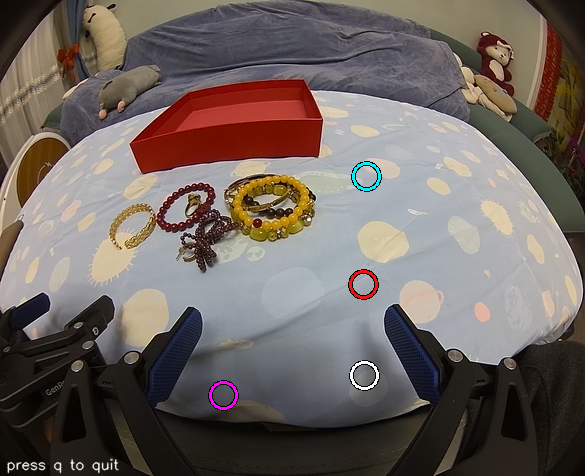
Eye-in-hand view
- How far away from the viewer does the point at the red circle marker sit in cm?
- It's roughly 15.5 cm from the lens.
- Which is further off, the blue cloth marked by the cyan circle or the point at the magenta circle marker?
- It's the blue cloth marked by the cyan circle.
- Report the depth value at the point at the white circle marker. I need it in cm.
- The camera is 11.7 cm from the point at the white circle marker.
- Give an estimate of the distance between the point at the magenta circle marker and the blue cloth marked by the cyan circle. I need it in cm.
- approx 24.1 cm
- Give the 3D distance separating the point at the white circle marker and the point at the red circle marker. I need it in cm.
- My estimate is 6.4 cm.
